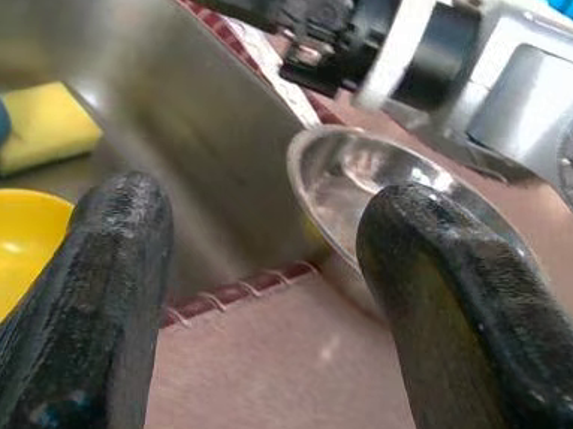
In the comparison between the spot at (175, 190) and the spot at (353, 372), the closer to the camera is the spot at (353, 372).
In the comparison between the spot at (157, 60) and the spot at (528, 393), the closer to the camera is the spot at (528, 393).
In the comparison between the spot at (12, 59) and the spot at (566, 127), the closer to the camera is the spot at (566, 127).
